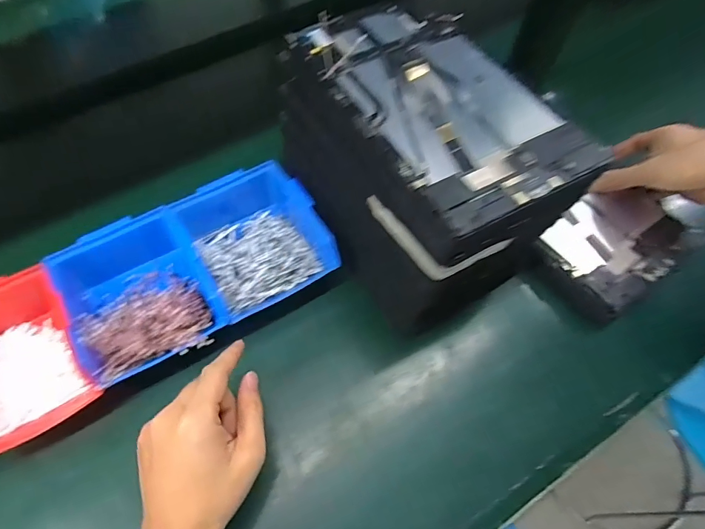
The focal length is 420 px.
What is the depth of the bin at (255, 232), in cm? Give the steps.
Endpoints: (225, 176), (289, 297)
Physical size ≈ 14.1 cm
Apparent size = √((289 − 225)² + (297 − 176)²) = 137 px
Depth = focal length × physical size ÷ apparent size = 420 × 14.1 ÷ 137 = 43.2 cm
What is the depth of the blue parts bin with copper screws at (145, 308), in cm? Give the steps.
Endpoints: (74, 351), (216, 290)
Physical size ≈ 14.8 cm
Apparent size = √((216 − 74)² + (351 − 290)²) = 155 px
Depth = focal length × physical size ÷ apparent size = 420 × 14.8 ÷ 155 = 40.1 cm
